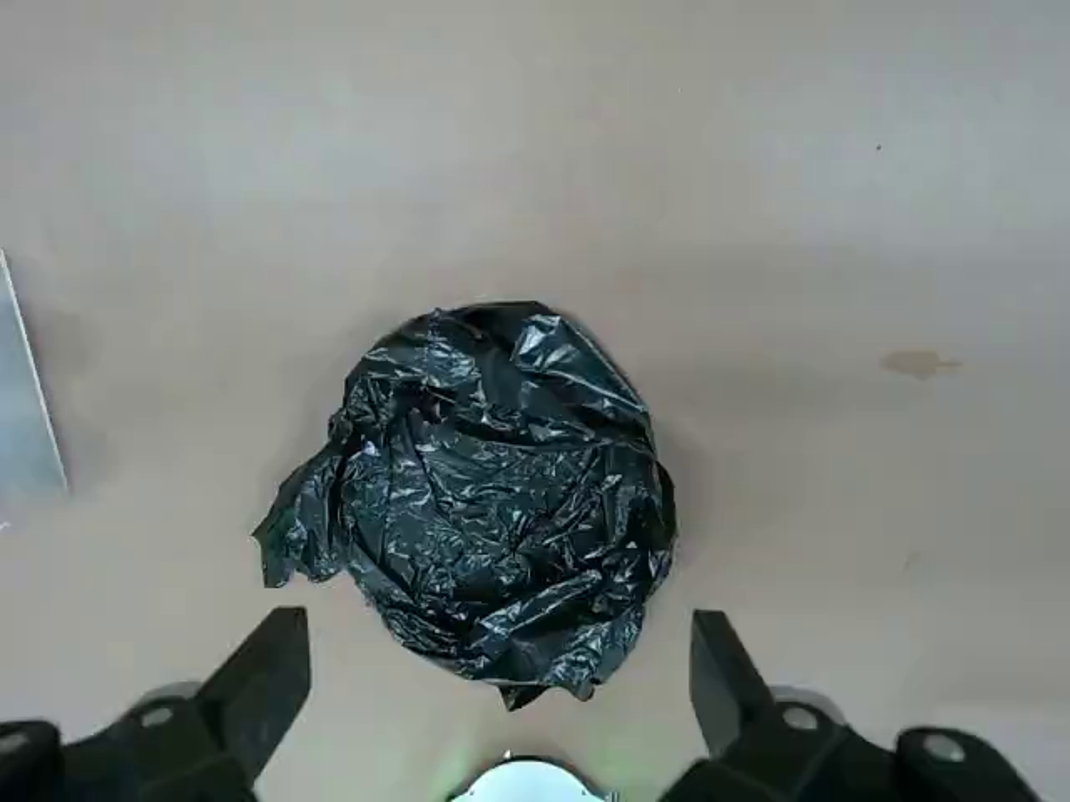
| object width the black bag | 0.331 metres. |
